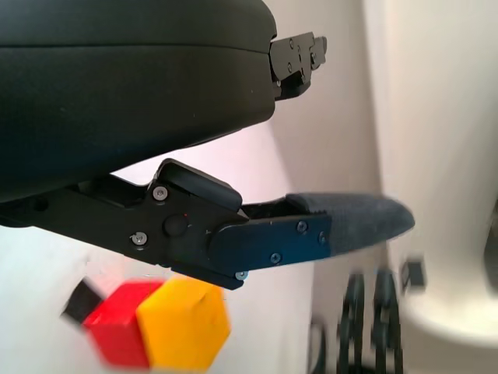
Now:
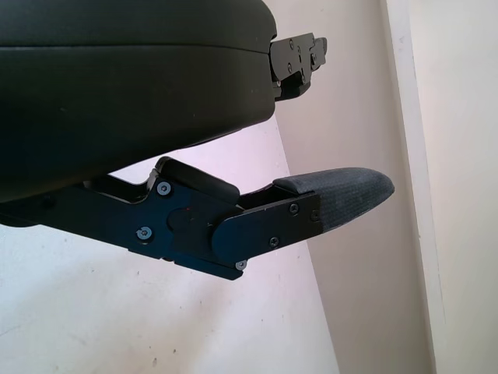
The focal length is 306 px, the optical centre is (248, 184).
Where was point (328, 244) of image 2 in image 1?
[297, 135]
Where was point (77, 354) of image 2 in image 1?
[71, 251]
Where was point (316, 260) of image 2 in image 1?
[286, 151]
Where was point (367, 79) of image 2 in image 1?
out of view
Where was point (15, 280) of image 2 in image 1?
out of view
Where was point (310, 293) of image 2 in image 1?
[282, 181]
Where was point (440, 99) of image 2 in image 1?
out of view
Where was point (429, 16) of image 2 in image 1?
out of view
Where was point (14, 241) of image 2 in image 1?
out of view
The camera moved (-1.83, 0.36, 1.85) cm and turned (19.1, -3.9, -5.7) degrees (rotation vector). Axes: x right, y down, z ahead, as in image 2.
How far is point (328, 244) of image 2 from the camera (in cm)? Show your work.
Same point in image 1: (297, 135)
Lens distortion: small
Corrected for the turn = (297, 135) rotated by (-19.1, 3.9, 5.7) degrees = (319, 244)
Parallax in x = 319 - 328 = -9 px, too small to triangulate
Depth ≈ 68.6 cm
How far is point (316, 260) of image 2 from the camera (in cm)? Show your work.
Same point in image 1: (286, 151)
Lens distortion: small
Corrected for the turn = (286, 151) rotated by (-19.1, 3.9, 5.7) degrees = (307, 260)
Parallax in x = 307 - 316 = -9 px, too small to triangulate
Depth ≈ 71.0 cm
